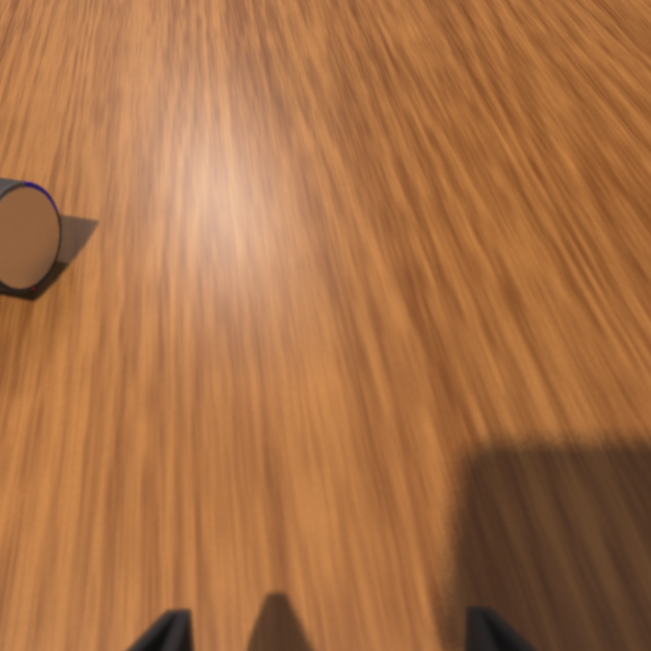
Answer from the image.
How far from pixel (127, 56) is pixel (484, 302)? [centimetres] Return JSON. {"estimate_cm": 15.8}
How far from pixel (318, 508) is pixel (303, 434)? [centimetres] Return JSON. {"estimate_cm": 1.5}
How far from pixel (285, 20) is pixel (403, 206)? [centimetres] Return JSON. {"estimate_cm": 10.8}
Can you tell how far pixel (127, 56) is from the camera? [centimetres] Return JSON. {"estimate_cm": 22.3}
Quick one: how much further out is pixel (13, 54) than pixel (318, 508)? [centimetres] Return JSON. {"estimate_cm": 11.3}
Give me the depth of pixel (285, 20). [centimetres] Return JSON. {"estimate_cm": 22.9}
